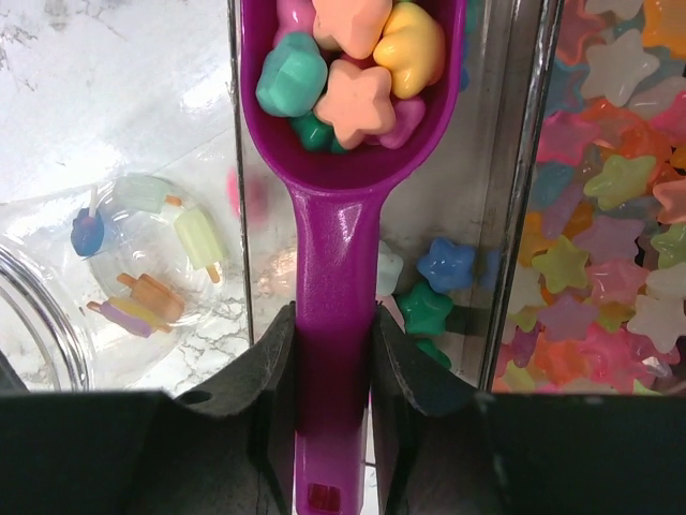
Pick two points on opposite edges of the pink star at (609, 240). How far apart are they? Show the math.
True size ≈ 2.1 cm
Edges: (575, 237), (636, 244)
Apparent size = √((636 - 575)² + (244 - 237)²) = 61 px
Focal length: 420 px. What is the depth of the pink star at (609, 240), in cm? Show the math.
Depth = focal length · true size / apparent size = 420 · 2.1 / 61 = 14.5 cm
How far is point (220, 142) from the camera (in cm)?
18.8
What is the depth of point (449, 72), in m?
0.109
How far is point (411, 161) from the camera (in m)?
0.110
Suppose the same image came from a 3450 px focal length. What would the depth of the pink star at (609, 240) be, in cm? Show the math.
Depth = focal length · true size / apparent size = 3450 · 2.1 / 61 = 118.8 cm
